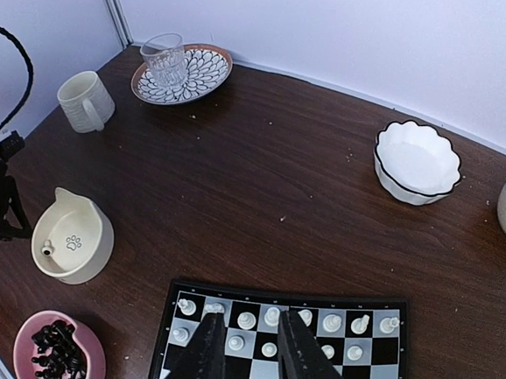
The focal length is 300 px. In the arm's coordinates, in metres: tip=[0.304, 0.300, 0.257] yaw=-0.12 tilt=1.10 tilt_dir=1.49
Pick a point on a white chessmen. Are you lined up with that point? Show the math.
White chessmen: pixel (247, 319)
Going straight down, the gripper lands at: (271, 355)
Gap right in the picture ≈ -0.024 m
Gap up in the picture ≈ 0.039 m
Picture right, in the arm's axes = (cos(yaw), sin(yaw)) = (cos(-0.12), sin(-0.12)) = (0.993, -0.120)
Picture up, in the arm's axes = (-sin(yaw), cos(yaw)) = (0.120, 0.993)
Move = gap right · picture right + gap up · picture up = -0.024 · (0.993, -0.120) + 0.039 · (0.120, 0.993) = (-0.019, 0.042) m
New position = tip + move = (0.304, 0.300) + (-0.019, 0.042) = (0.285, 0.342) m
Length of the move = √((-0.019)² + 0.042²) = 0.046 m
Lined up (within 0.02 m)? 0.046 ≥ 0.02, so no
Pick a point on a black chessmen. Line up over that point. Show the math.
Black chessmen: pixel (66, 357)
Going straight down, the gripper lands at: (271, 355)
Gap right in the picture ≈ -0.247 m
Gap up in the picture ≈ -0.028 m
Picture right, in the arm's axes = (cos(yaw), sin(yaw)) = (cos(-0.12), sin(-0.12)) = (0.993, -0.120)
Picture up, in the arm's axes = (-sin(yaw), cos(yaw)) = (0.120, 0.993)
Move = gap right · picture right + gap up · picture up = -0.247 · (0.993, -0.120) + (-0.028) · (0.120, 0.993) = (-0.249, 0.002) m
New position = tip + move = (0.304, 0.300) + (-0.249, 0.002) = (0.055, 0.302) m
Length of the move = √((-0.249)² + 0.002²) = 0.249 m
Lined up to begin with (within 0.02 m)? 0.249 ≥ 0.02, so no
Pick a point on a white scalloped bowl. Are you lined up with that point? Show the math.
White scalloped bowl: pixel (416, 160)
Going straight down, the gripper lands at: (271, 355)
Gap right in the picture ≈ 0.239 m
Gap up in the picture ≈ 0.248 m
Picture right, in the arm's axes = (cos(yaw), sin(yaw)) = (cos(-0.12), sin(-0.12)) = (0.993, -0.120)
Picture up, in the arm's axes = (-sin(yaw), cos(yaw)) = (0.120, 0.993)
Move = gap right · picture right + gap up · picture up = 0.239 · (0.993, -0.120) + 0.248 · (0.120, 0.993) = (0.267, 0.218) m
New position = tip + move = (0.304, 0.300) + (0.267, 0.218) = (0.571, 0.518) m
Length of the move = √(0.267² + 0.218²) = 0.345 m
Lined up (within 0.02 m)? 0.345 ≥ 0.02, so no
